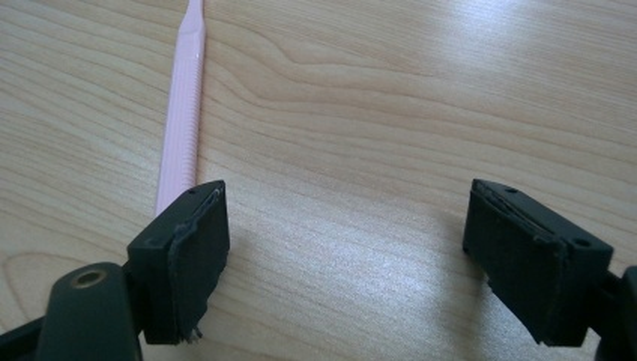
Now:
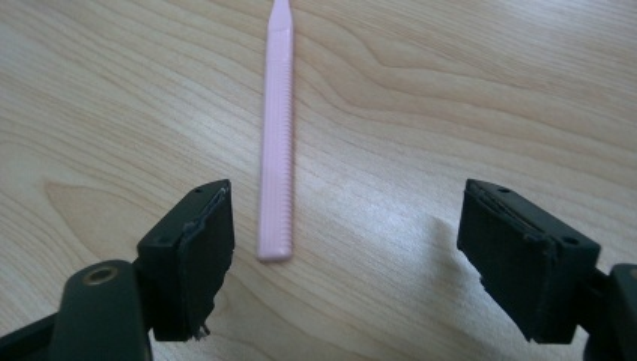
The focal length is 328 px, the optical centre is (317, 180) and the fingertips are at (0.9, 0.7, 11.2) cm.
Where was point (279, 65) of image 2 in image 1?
[186, 63]
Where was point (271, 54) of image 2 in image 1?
[179, 54]
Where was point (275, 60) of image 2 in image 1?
[183, 59]
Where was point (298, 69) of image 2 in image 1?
[208, 70]
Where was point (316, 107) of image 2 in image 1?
[226, 103]
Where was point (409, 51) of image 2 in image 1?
[319, 50]
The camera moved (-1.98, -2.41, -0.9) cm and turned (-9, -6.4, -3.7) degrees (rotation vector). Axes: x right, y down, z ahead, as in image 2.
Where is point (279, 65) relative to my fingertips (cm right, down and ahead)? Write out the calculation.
Match in image 1: (186, 63)
Lens distortion: small
Without the rotation = (186, 63) rotated by (9, 6.4, 3.7) degrees = (229, -1)
Parallax in y = -1 − 65 = -66 px
Pixels from centre = -1 − 180 = -181 px
Depth = (focal length × move down − pixels from centre × move ahead) / parallax = (328 × (-2.41) − (-181) × (-0.9)) / (-66) = (-790.48 − 162.9) / (-66) = -953.38 / (-66) = 14.4 cm
Right of the camera = (x − centre x) × depth / focal length = (279 − 317) × 14.4 / 328 = -1.7 cm
Down from the camera = (y − centre y) × depth / focal length = (65 − 180) × 14.4 / 328 = -5.0 cm
Offset = (right, down, depth) − fingertips = (-1.7, -5.0, 14.4) − (0.9, 0.7, 11.2) = (-2.6, -5.7, 3.2) cm
Between the fingers? no
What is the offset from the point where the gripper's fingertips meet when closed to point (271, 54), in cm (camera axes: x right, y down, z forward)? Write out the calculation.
Match in image 1: (179, 54)
Lens distortion: small
Without the rotation = (179, 54) rotated by (9, 6.4, 3.7) degrees = (222, -11)
Parallax in y = -11 − 54 = -65 px
Pixels from centre = -11 − 180 = -191 px
Depth = (focal length × move down − pixels from centre × move ahead) / parallax = (328 × (-2.41) − (-191) × (-0.9)) / (-65) = (-790.48 − 171.9) / (-65) = -962.38 / (-65) = 14.8 cm
Right of the camera = (x − centre x) × depth / focal length = (271 − 317) × 14.8 / 328 = -2.1 cm
Down from the camera = (y − centre y) × depth / focal length = (54 − 180) × 14.8 / 328 = -5.7 cm
Offset = (right, down, depth) − fingertips = (-2.1, -5.7, 14.8) − (0.9, 0.7, 11.2) = (-3.0, -6.4, 3.6) cm
Between the fingers? no
